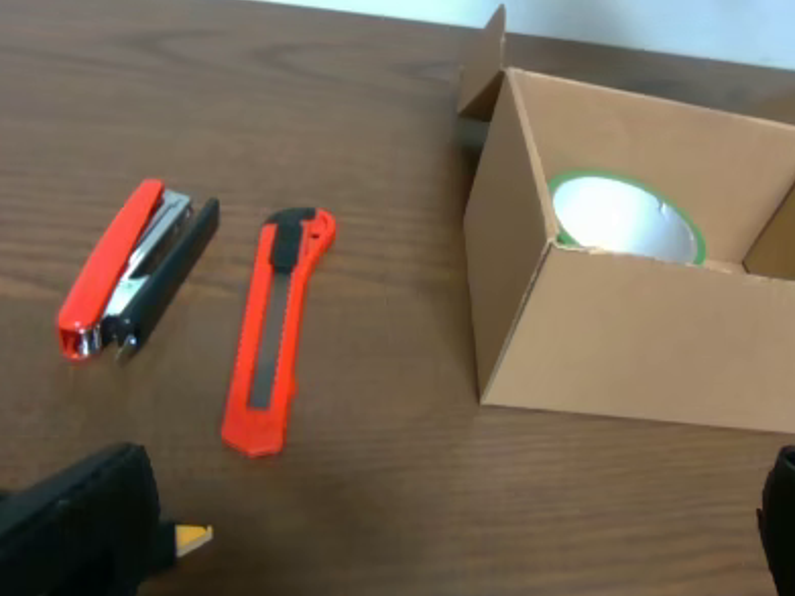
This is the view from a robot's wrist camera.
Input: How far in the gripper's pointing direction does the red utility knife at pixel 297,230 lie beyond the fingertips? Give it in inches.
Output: 9.4in or so.
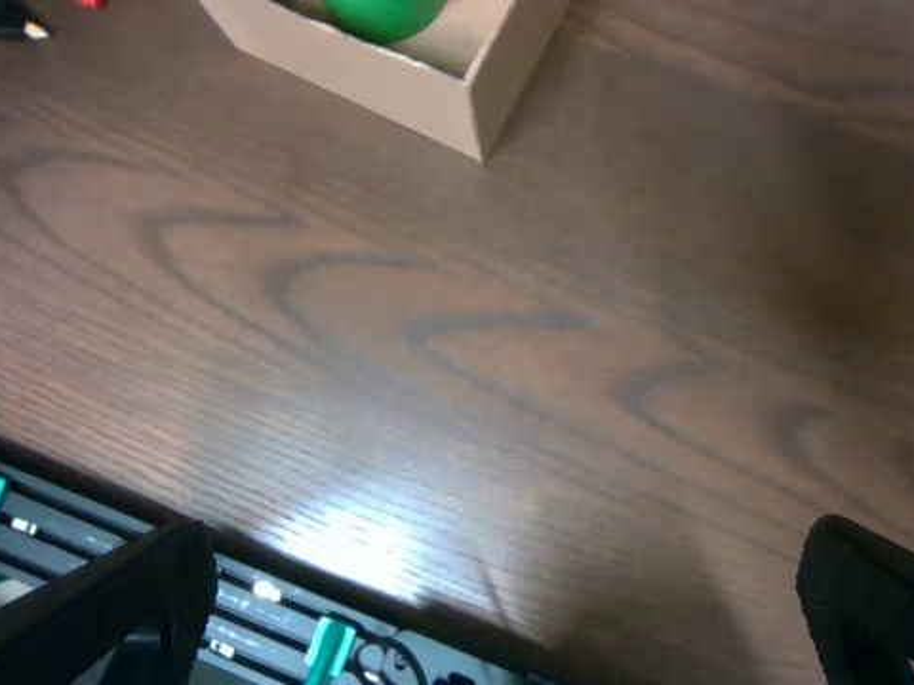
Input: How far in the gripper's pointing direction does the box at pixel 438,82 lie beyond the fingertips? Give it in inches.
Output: 10.6in or so.
